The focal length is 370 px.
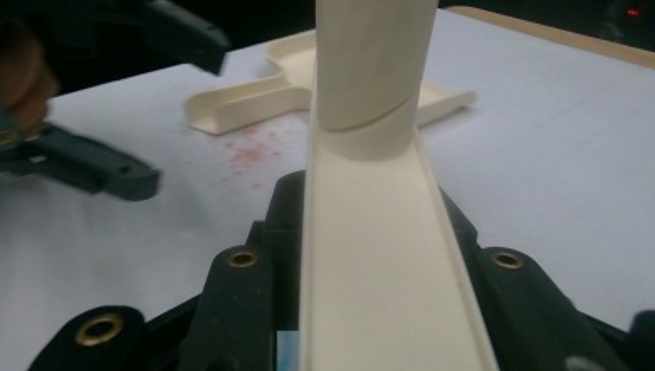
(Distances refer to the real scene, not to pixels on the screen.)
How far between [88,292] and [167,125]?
0.146 m

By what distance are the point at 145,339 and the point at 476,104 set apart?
0.902 feet

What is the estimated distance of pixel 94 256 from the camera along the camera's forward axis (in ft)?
0.594

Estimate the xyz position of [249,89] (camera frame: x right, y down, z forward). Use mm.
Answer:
(-58, -71, 271)

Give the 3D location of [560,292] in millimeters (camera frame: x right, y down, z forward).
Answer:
(41, 19, 64)

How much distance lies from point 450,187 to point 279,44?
0.759 ft

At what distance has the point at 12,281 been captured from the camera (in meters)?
0.172

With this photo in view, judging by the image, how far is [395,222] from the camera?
0.267 ft

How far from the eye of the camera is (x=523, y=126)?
0.253 meters

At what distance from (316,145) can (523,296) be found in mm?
58

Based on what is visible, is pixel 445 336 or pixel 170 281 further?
pixel 170 281

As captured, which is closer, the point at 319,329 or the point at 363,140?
the point at 319,329

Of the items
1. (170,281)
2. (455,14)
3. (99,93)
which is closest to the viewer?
(170,281)

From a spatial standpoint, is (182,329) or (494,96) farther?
(494,96)

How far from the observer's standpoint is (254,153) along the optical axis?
24.2 centimetres

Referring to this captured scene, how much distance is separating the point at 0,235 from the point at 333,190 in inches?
8.29

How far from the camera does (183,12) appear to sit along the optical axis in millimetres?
174

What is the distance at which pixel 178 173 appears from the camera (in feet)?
0.752

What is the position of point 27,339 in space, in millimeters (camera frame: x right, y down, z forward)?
(-125, 64, 148)

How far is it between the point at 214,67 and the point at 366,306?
156mm

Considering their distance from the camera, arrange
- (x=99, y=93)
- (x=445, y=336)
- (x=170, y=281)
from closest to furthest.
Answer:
(x=445, y=336)
(x=170, y=281)
(x=99, y=93)

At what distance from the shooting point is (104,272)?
173 mm

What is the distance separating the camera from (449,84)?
306 mm
